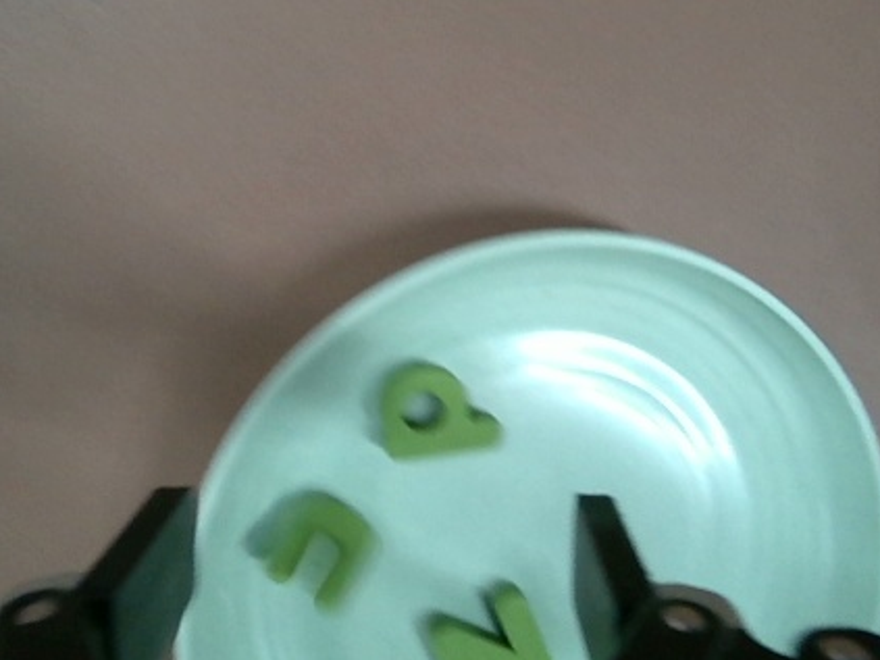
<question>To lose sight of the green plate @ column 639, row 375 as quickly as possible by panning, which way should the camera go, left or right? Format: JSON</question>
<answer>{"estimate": "left"}</answer>
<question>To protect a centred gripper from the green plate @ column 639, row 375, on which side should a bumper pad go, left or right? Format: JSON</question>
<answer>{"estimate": "right"}</answer>
